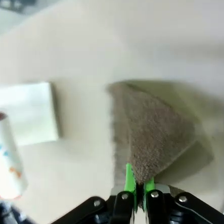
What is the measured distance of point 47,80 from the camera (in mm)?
317

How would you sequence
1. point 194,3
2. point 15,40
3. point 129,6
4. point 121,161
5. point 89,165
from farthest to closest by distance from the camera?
point 15,40 > point 89,165 > point 121,161 > point 129,6 > point 194,3

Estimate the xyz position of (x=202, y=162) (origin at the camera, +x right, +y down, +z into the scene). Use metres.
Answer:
(0.109, 0.059, 0.197)

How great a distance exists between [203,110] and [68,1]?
0.835 feet

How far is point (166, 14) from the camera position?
0.623ft

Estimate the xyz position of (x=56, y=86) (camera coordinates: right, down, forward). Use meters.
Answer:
(-0.096, -0.045, 0.307)

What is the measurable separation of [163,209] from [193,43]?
0.174m

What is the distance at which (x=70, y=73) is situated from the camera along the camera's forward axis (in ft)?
0.931

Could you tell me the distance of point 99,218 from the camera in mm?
87

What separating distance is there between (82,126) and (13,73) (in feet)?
0.759

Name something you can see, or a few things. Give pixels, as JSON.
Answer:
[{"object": "cloth", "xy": [155, 131]}]

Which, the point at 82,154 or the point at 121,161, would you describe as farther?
the point at 82,154

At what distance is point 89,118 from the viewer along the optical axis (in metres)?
0.281

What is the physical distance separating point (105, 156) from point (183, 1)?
240 millimetres

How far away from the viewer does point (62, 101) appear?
1.003ft

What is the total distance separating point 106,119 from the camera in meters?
0.264

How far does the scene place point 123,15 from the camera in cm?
21.8

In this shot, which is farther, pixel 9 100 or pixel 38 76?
pixel 38 76
